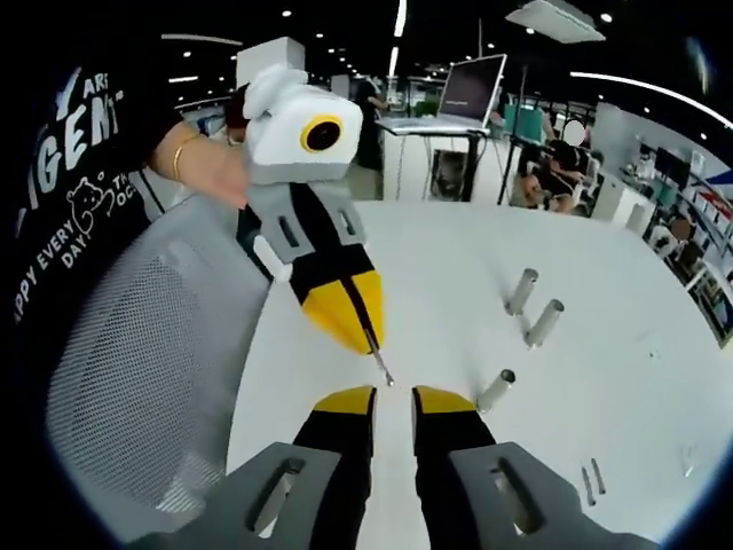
[request] Now determine: the surface at (388, 160) or the surface at (361, 120), which is farther from the camera?
[reply] surface at (388, 160)
[request] If I'm looking through this camera, how far away is the surface at (326, 102)? Report lengths in millimeters.
[reply] 112
[request] State how much farther from the camera the surface at (472, 279) is than the surface at (263, 227). Report lengths in millimeters.
[reply] 203
[request] Which is the more faraway one, the surface at (513, 114) or the surface at (267, 400)?
[reply] surface at (513, 114)
[request] Find the real distance, not the image one, between the surface at (267, 400) and the surface at (361, 120). Report lengths in millimeters.
[reply] 251
